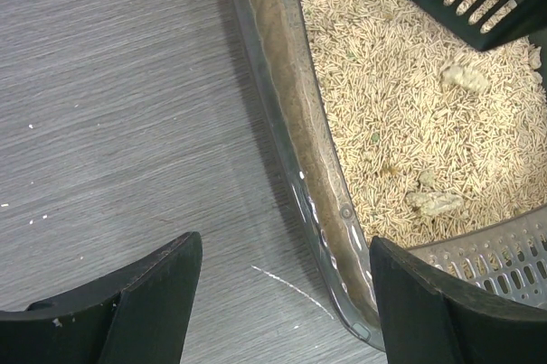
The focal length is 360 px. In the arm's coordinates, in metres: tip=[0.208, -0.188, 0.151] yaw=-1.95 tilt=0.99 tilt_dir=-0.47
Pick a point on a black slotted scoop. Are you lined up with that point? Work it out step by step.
Black slotted scoop: at (495, 21)
Spot straight below the gripper: (261, 240)
Offset right in the picture ≈ 0.161 m
Offset up in the picture ≈ 0.159 m
Picture right, in the arm's axes = (cos(yaw), sin(yaw)) = (cos(-1.95), sin(-1.95)) = (-0.370, -0.929)
Picture up, in the arm's axes = (-sin(yaw), cos(yaw)) = (0.929, -0.370)
Move = offset right × picture right + offset up × picture up = 0.161 × (-0.370, -0.929) + 0.159 × (0.929, -0.370) = (0.088, -0.208) m
Target = tip + move = (0.208, -0.188) + (0.088, -0.208) = (0.296, -0.396) m
Distance to move = √(0.088² + (-0.208)²) = 0.226 m
Lined up (within 0.02 m)? 0.226 ≥ 0.02, so no
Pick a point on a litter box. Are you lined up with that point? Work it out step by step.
Litter box: at (521, 258)
Spot straight below the gripper: (261, 240)
Offset right in the picture ≈ 0.167 m
Offset up in the picture ≈ -0.011 m
Picture right, in the arm's axes = (cos(yaw), sin(yaw)) = (cos(-1.95), sin(-1.95)) = (-0.370, -0.929)
Picture up, in the arm's axes = (-sin(yaw), cos(yaw)) = (0.929, -0.370)
Move = offset right × picture right + offset up × picture up = 0.167 × (-0.370, -0.929) + (-0.011) × (0.929, -0.370) = (-0.072, -0.151) m
Target = tip + move = (0.208, -0.188) + (-0.072, -0.151) = (0.136, -0.339) m
Distance to move = √((-0.072)² + (-0.151)²) = 0.167 m
Lined up (within 0.02 m)? 0.167 ≥ 0.02, so no
